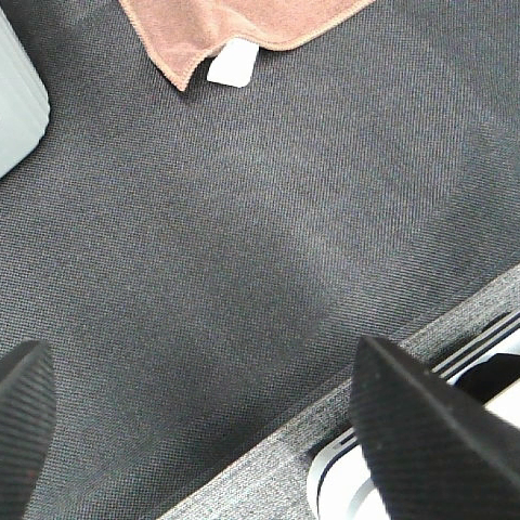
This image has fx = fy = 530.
wrist view, how much up or down to line the jaws with the reddish-brown towel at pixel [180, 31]? Reply in plain English.
=> I'd say 2.9 in up.
Check the distance from my fingertips to the small white tag. Reply in plain English.
=> 10.4 in, roughly.
Along the approach axis only, how far from the fingertips to the reddish-brown towel? Reply in plain English.
=> The reddish-brown towel is 11.3 in ahead.
The reddish-brown towel — left of the gripper or not?
=> yes
